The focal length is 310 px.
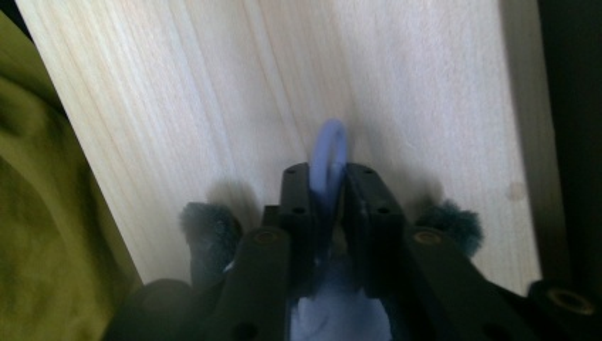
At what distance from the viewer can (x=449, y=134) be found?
9.8cm

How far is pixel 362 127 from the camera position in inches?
4.02

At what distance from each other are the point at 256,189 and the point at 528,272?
100 mm

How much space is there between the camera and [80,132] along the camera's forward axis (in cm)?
12.1

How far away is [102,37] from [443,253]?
0.13m

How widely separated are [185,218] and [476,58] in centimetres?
11.7

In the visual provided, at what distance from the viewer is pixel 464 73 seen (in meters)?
0.09

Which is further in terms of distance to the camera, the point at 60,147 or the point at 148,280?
the point at 60,147

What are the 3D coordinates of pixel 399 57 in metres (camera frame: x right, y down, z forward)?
(0.030, -0.034, 0.094)

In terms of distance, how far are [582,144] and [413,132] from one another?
0.157ft

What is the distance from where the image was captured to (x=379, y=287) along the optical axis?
7.4 centimetres

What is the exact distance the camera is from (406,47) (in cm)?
9.3

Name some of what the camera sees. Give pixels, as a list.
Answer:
- pale blue ring (330,161)

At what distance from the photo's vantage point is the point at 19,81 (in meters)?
0.19

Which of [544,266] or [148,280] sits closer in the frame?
[544,266]

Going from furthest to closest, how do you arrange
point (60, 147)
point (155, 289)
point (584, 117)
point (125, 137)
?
point (60, 147) > point (125, 137) > point (584, 117) > point (155, 289)

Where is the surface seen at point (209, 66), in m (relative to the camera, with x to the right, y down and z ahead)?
(-0.031, -0.036, 0.105)

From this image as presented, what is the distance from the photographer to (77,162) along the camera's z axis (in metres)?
0.18
